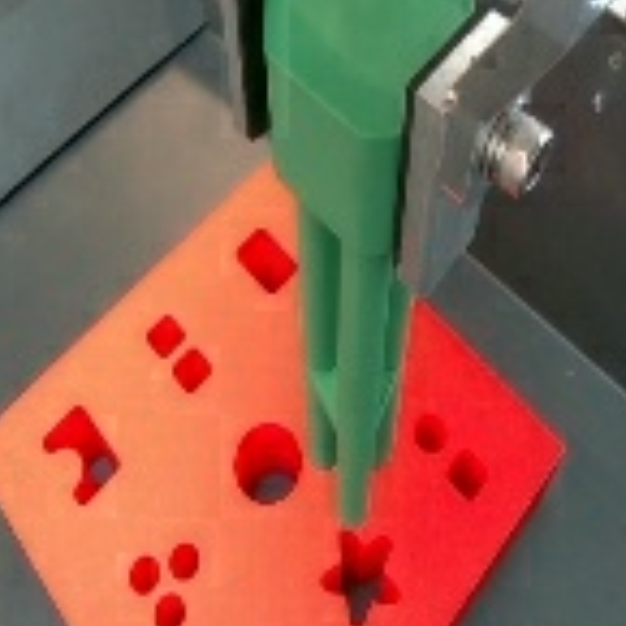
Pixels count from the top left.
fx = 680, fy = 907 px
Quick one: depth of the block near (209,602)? roughly 33 cm
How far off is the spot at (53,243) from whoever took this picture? roughly 48 cm
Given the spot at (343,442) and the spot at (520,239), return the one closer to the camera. the spot at (343,442)
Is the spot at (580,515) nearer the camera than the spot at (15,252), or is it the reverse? the spot at (580,515)
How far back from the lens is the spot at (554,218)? roughly 40 cm
